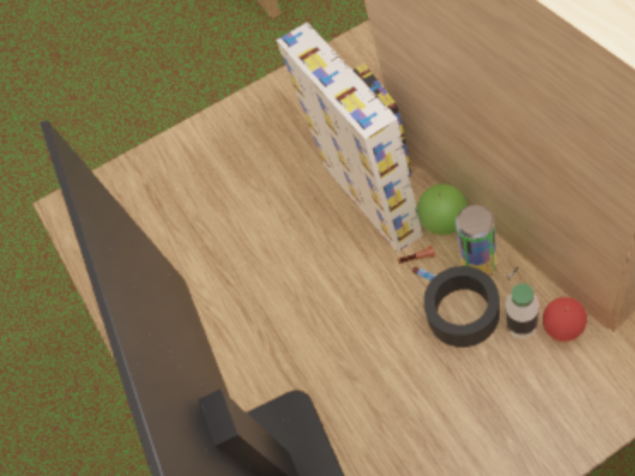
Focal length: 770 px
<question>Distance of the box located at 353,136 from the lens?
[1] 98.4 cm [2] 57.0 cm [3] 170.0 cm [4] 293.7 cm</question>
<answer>[1] 98.4 cm</answer>
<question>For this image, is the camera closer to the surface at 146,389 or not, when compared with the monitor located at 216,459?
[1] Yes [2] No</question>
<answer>[1] Yes</answer>
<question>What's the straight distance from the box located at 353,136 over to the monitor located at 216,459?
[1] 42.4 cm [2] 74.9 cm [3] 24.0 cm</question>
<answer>[1] 42.4 cm</answer>
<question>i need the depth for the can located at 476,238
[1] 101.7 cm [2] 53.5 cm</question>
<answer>[1] 101.7 cm</answer>
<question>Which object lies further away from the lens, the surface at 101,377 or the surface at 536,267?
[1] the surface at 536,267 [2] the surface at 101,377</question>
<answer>[2] the surface at 101,377</answer>
